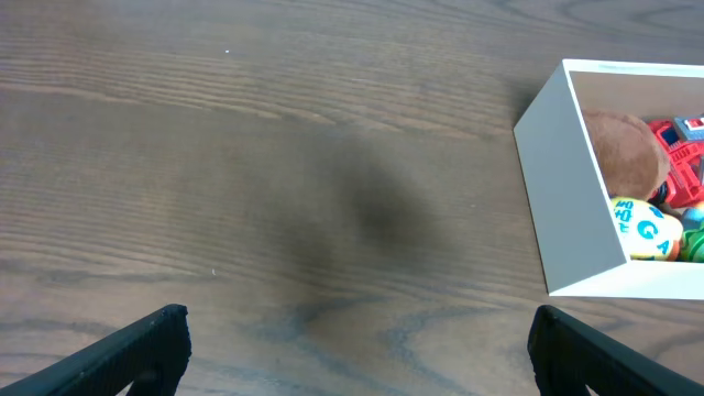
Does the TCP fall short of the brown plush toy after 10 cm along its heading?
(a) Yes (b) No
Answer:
a
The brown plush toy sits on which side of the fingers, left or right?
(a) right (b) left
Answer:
a
